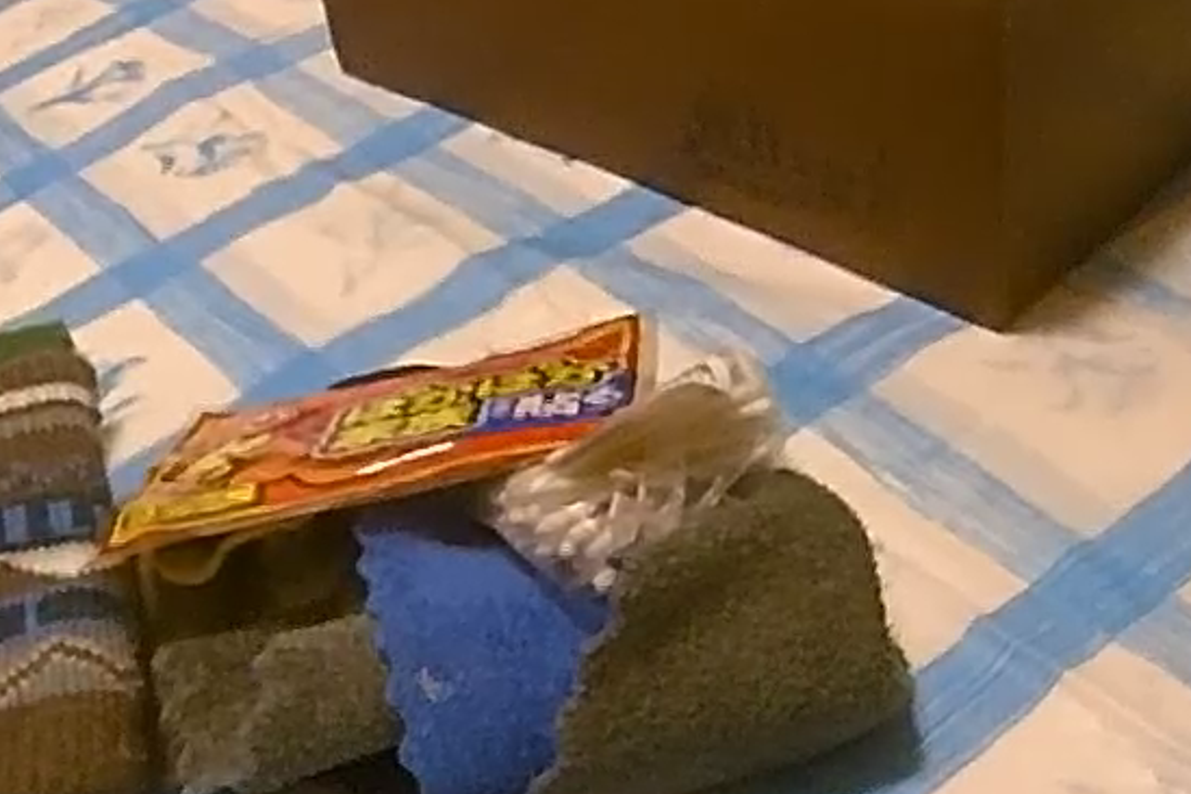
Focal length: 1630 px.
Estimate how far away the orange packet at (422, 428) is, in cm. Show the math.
True size ≈ 14.1 cm
Edges: (129, 498), (640, 377)
Size in the image = √((640 - 129)² + (498 - 377)²) = 525 px
Distance from the camera = focal length × true size / size in the image = 1630 × 14.1 / 525 = 43.8 cm
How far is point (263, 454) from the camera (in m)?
0.431
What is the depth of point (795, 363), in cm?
48.3
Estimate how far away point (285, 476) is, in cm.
41.2
